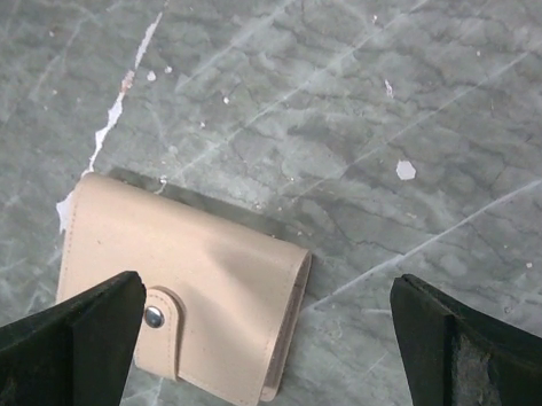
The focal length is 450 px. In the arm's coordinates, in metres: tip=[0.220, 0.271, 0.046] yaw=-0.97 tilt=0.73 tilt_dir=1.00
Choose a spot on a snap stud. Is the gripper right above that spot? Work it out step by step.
Snap stud: at (154, 317)
Spot straight below the gripper: (292, 262)
Gap right in the picture ≈ -0.058 m
Gap up in the picture ≈ -0.028 m
Picture right, in the arm's axes = (cos(yaw), sin(yaw)) = (cos(-0.97), sin(-0.97)) = (0.565, -0.825)
Picture up, in the arm's axes = (-sin(yaw), cos(yaw)) = (0.825, 0.565)
Move = gap right × picture right + gap up × picture up = -0.058 × (0.565, -0.825) + (-0.028) × (0.825, 0.565) = (-0.056, 0.032) m
Goal = tip + move = (0.220, 0.271) + (-0.056, 0.032) = (0.164, 0.303) m
Length of the move = √((-0.056)² + 0.032²) = 0.064 m
Lined up (within 0.02 m)? 0.064 ≥ 0.02, so no
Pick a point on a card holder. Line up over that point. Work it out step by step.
Card holder: at (195, 290)
Spot straight below the gripper: (292, 262)
Gap right in the picture ≈ -0.040 m
Gap up in the picture ≈ -0.015 m
Picture right, in the arm's axes = (cos(yaw), sin(yaw)) = (cos(-0.97), sin(-0.97)) = (0.565, -0.825)
Picture up, in the arm's axes = (-sin(yaw), cos(yaw)) = (0.825, 0.565)
Move = gap right × picture right + gap up × picture up = -0.040 × (0.565, -0.825) + (-0.015) × (0.825, 0.565) = (-0.035, 0.025) m
Goal = tip + move = (0.220, 0.271) + (-0.035, 0.025) = (0.185, 0.296) m
Length of the move = √((-0.035)² + 0.025²) = 0.043 m
Lined up before the move (within 0.02 m)? 0.043 ≥ 0.02, so no
